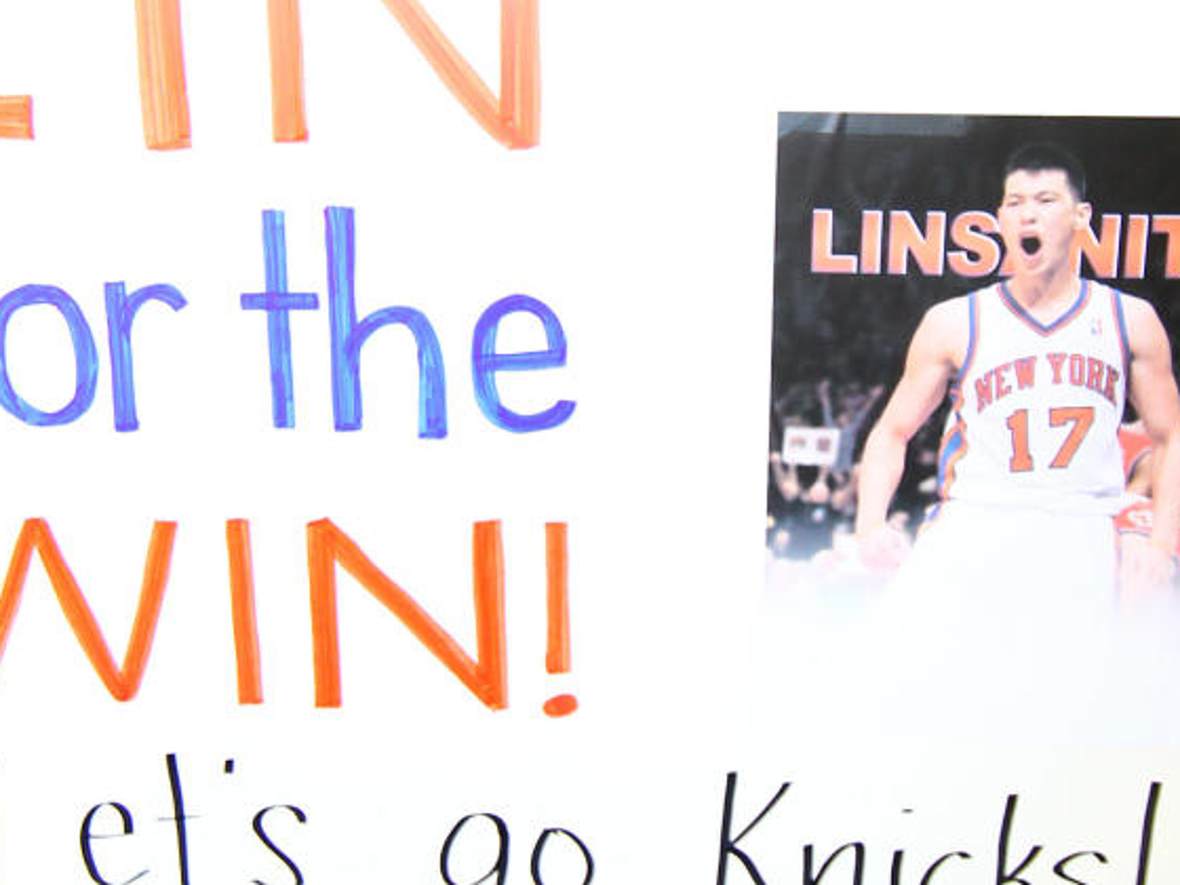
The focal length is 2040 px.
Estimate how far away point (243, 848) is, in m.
0.990
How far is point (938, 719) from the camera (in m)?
0.936
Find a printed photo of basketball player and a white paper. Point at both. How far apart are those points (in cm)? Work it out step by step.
Printed photo of basketball player: pixel (1029, 414), depth: about 88.1 cm
White paper: pixel (540, 329), depth: about 90.8 cm
Offset in the image plane: about 21.4 cm
Depth offset = 90.8 - 88.1 = 2.7 cm
Total distance = sqrt(offset in the image plane^2 + depth offset^2) = sqrt(21.4^2 + 2.7^2) = 21.6 cm
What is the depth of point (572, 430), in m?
0.917
